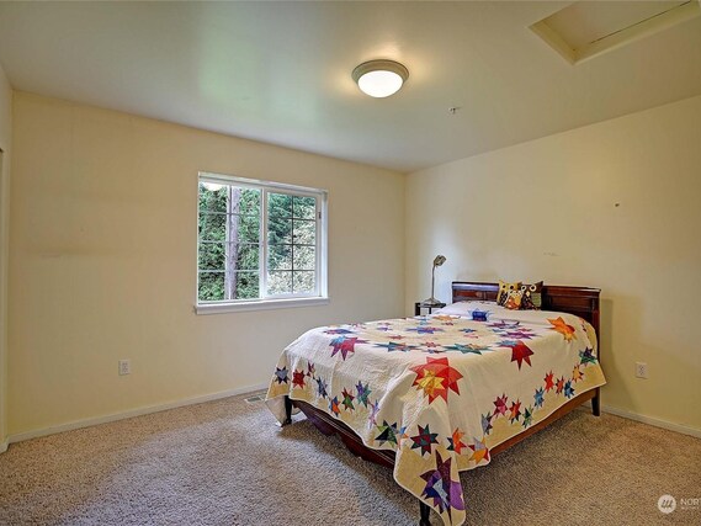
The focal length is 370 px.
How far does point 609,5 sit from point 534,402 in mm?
2103

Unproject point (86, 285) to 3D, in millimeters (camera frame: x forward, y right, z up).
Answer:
(2699, -1925, -162)

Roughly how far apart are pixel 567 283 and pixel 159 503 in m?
3.28

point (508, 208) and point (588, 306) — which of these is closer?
point (588, 306)

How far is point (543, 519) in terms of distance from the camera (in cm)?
166

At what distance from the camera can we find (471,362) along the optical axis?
188 centimetres

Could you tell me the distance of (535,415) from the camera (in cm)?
216

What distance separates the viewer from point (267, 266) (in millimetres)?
3643

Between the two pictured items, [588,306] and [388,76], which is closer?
[388,76]

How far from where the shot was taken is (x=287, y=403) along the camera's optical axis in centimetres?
266

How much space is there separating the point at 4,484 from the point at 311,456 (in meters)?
1.60

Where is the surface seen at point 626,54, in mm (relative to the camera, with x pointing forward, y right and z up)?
(2029, 1541, 1163)

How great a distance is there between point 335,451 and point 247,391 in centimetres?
142

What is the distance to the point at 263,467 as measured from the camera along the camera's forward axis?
211cm

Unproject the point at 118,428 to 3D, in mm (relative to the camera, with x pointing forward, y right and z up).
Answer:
(2643, -1658, -1181)

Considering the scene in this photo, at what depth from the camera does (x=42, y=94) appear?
2525 millimetres

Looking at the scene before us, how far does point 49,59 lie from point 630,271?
4.14 meters

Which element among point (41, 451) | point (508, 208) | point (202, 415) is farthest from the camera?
point (508, 208)

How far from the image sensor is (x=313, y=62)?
2108 millimetres

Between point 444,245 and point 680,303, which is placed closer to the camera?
point 680,303

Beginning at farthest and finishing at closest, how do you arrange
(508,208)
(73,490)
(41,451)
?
(508,208) → (41,451) → (73,490)

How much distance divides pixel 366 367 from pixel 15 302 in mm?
2373

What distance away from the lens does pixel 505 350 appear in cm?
209
